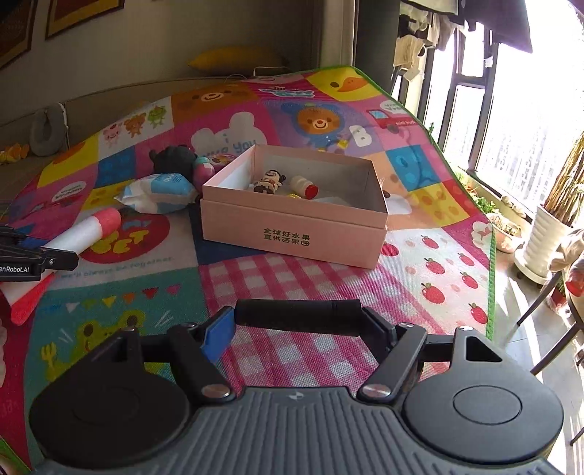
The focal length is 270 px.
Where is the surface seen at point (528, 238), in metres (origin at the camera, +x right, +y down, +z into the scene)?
(1.386, -0.051, 1.179)

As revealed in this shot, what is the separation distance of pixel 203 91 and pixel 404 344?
0.664m

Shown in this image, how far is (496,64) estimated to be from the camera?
155.6cm

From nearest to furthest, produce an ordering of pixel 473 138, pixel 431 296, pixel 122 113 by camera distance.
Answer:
pixel 431 296 < pixel 122 113 < pixel 473 138

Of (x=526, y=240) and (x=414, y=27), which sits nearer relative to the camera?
(x=526, y=240)

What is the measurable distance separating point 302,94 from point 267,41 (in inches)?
30.71

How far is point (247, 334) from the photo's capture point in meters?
0.209

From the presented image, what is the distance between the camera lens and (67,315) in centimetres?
18.7

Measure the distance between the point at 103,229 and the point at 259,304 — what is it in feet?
0.842

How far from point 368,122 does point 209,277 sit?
459 millimetres

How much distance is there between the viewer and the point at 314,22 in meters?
0.697

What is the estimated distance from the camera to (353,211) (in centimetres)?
26.0

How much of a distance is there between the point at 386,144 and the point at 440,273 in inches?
12.57

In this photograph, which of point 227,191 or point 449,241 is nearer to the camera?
point 227,191

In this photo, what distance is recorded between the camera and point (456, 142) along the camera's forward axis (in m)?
2.558

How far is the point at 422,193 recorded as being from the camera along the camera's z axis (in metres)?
0.487

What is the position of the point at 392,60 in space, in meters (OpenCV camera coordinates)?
(0.400, -0.772, 0.887)

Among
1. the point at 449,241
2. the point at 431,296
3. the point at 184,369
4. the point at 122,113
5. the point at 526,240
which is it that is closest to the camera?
the point at 184,369

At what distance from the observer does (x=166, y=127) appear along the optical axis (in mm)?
495

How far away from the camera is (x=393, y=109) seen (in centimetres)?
56.6

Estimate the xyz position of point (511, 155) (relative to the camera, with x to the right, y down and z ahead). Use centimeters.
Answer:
(191.5, -81.3, 175.7)

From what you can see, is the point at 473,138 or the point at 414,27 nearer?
the point at 414,27

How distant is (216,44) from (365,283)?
139.0cm
